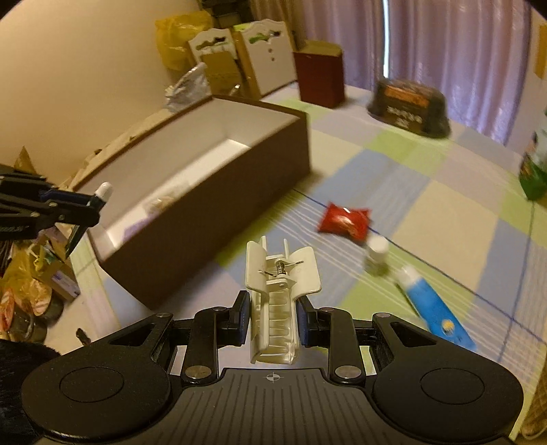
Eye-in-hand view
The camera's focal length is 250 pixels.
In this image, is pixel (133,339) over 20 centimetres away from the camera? no
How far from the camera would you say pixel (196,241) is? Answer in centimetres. 31.0 centimetres
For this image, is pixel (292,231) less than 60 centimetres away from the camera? yes
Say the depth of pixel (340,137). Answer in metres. 0.482 metres
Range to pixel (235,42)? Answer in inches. 36.6 inches
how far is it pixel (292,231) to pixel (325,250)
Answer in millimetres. 56 millimetres
